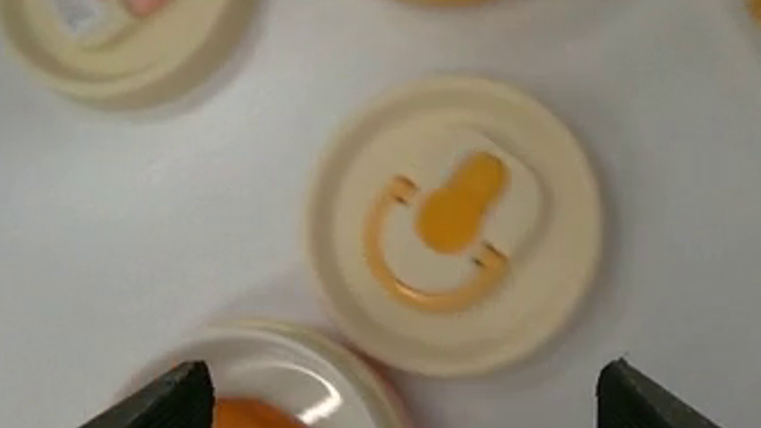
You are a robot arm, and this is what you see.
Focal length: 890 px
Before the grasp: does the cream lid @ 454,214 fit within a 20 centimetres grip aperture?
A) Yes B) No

A

